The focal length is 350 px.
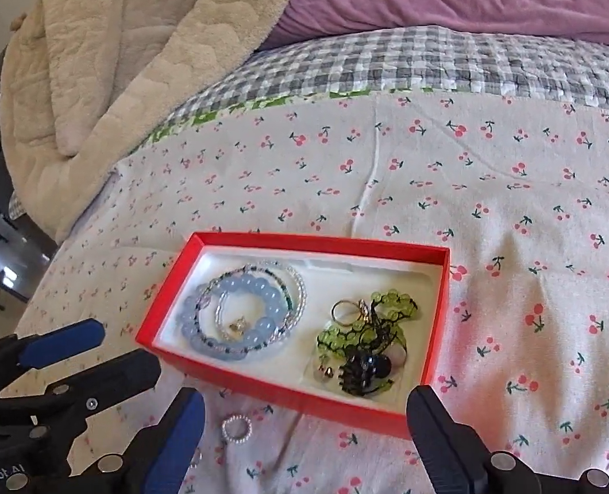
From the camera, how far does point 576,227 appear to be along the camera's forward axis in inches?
7.68

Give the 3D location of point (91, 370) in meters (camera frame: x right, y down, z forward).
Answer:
(-0.088, 0.048, 0.120)

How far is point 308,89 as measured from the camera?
379mm

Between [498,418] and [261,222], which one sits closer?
[498,418]

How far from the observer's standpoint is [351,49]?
40.9 cm

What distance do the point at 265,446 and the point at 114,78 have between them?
75.2 centimetres

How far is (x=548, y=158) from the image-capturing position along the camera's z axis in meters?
0.250

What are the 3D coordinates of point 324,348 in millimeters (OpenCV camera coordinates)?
(11, 54, 183)

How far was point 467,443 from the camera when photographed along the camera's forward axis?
7.3 centimetres

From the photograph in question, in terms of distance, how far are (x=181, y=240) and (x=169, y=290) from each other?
4.05 inches

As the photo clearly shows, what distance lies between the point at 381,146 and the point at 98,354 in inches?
13.12

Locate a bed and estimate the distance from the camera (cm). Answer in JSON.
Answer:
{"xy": [563, 270], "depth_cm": 18.5}

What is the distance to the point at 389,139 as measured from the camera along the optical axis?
1.037 feet

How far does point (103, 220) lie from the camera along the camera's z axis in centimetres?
47.1

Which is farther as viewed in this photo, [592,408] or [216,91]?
[216,91]

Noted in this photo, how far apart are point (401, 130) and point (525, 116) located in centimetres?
12.0

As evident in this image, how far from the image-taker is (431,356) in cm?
14.2

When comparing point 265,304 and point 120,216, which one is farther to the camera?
point 120,216
